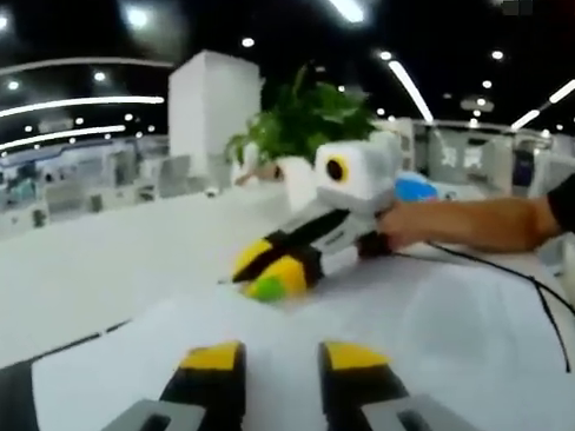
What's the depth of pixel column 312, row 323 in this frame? 17.9 cm
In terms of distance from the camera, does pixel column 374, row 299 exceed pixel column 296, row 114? no
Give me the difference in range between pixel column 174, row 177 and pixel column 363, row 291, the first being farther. 220.5 cm
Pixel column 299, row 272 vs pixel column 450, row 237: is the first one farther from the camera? no
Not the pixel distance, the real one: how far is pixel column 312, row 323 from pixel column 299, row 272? 4.3 cm
